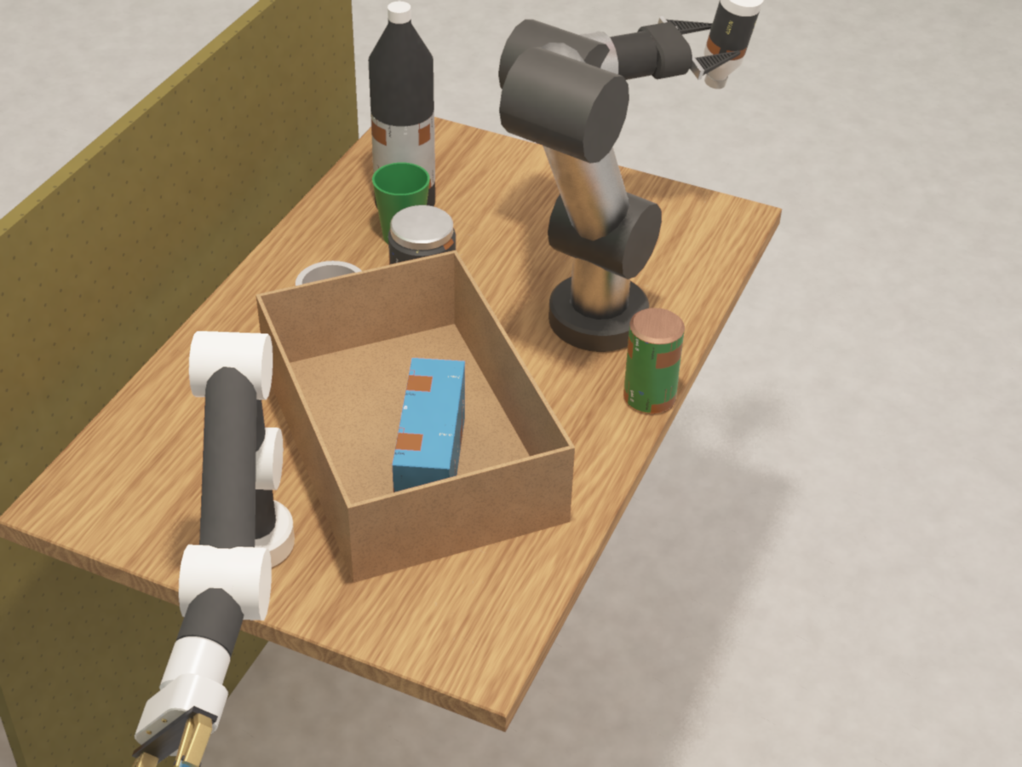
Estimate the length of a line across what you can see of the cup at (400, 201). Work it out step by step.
Physical size ≈ 6.9 cm
Endpoints: (378, 206), (427, 196)
Size in the image = sqrt((427 - 378)^2 + (206 - 196)^2) = 50 px
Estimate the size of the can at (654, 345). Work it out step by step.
Physical size ≈ 13.1 cm
Endpoints: (649, 412), (658, 309)
Size in the image = sqrt((658 - 649)^2 + (412 - 309)^2) = 103 px
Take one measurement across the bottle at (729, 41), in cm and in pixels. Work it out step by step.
Physical size ≈ 5.3 cm
Endpoints: (709, 34), (747, 47)
Size in the image = sqrt((747 - 709)^2 + (47 - 34)^2) = 40 px
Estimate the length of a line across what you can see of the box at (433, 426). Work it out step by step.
Physical size ≈ 7.4 cm
Endpoints: (400, 422), (463, 431)
Size in the image = sqrt((463 - 400)^2 + (431 - 422)^2) = 64 px
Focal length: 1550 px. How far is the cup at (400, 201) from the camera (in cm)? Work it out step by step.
Depth = focal length * physical size / size in the image = 1550 * 6.9 / 50 = 213.9 cm
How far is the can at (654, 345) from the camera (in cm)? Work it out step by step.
Depth = focal length * physical size / size in the image = 1550 * 13.1 / 103 = 197.1 cm
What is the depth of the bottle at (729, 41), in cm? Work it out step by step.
Depth = focal length * physical size / size in the image = 1550 * 5.3 / 40 = 205.4 cm
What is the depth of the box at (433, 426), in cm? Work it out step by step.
Depth = focal length * physical size / size in the image = 1550 * 7.4 / 64 = 179.2 cm
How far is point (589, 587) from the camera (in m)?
2.894
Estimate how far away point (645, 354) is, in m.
1.856
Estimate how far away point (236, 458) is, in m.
1.472
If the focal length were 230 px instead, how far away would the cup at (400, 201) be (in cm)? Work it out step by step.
Depth = focal length * physical size / size in the image = 230 * 6.9 / 50 = 31.7 cm
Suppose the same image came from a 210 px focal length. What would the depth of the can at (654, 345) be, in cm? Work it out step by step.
Depth = focal length * physical size / size in the image = 210 * 13.1 / 103 = 26.7 cm
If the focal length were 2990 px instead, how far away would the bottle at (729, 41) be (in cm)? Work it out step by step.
Depth = focal length * physical size / size in the image = 2990 * 5.3 / 40 = 396.2 cm
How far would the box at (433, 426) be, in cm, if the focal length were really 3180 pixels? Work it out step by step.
Depth = focal length * physical size / size in the image = 3180 * 7.4 / 64 = 367.7 cm
